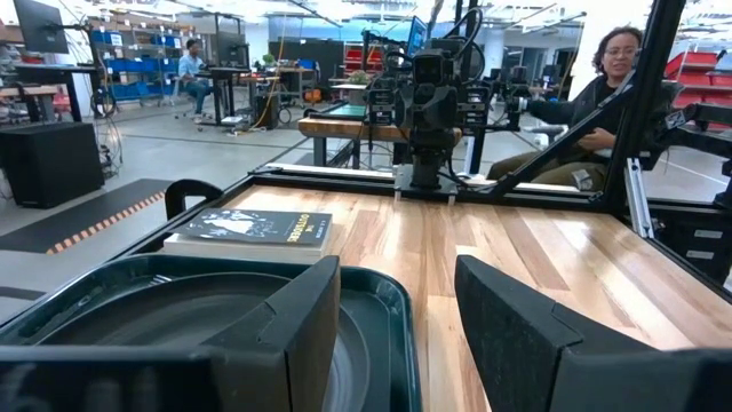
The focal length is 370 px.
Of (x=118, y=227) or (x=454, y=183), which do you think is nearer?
(x=454, y=183)

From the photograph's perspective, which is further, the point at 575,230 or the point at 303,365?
the point at 575,230

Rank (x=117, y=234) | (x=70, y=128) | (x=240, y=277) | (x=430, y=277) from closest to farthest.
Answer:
1. (x=240, y=277)
2. (x=430, y=277)
3. (x=117, y=234)
4. (x=70, y=128)

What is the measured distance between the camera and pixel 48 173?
2894 mm

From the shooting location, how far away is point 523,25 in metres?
4.84

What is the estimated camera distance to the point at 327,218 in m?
0.62

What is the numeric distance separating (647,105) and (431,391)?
25.40 inches

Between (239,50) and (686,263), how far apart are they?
5.99 metres

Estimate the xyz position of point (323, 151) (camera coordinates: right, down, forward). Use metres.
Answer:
(-0.240, -0.303, 1.954)

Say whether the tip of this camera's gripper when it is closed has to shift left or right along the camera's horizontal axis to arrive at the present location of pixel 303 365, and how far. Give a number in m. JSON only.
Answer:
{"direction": "left", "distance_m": 0.022}

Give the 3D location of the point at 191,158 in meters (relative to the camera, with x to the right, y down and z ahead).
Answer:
(-2.060, -0.590, 4.289)

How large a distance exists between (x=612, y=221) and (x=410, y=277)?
1.543 ft

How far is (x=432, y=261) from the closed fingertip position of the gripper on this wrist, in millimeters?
424

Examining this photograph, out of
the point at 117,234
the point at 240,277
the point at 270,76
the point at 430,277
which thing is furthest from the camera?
the point at 270,76

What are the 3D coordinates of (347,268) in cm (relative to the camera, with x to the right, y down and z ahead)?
(-2.6, 7.1, 44.5)

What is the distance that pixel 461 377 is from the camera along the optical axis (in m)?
0.33

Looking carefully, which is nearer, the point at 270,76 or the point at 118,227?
the point at 118,227

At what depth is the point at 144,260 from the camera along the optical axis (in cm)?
43.9

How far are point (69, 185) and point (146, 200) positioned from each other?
0.63 meters

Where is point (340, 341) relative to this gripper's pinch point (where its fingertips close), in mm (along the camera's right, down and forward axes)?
(-37, 108, 247)

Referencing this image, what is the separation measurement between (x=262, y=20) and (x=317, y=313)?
627.8 cm

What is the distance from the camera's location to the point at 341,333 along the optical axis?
1.186 ft

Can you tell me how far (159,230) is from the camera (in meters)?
0.52

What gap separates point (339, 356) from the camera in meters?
0.34

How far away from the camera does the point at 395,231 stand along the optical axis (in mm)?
615

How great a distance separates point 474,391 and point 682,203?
2.348 ft

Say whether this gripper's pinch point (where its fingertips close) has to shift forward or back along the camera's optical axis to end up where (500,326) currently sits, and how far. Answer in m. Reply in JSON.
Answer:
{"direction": "back", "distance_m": 0.031}
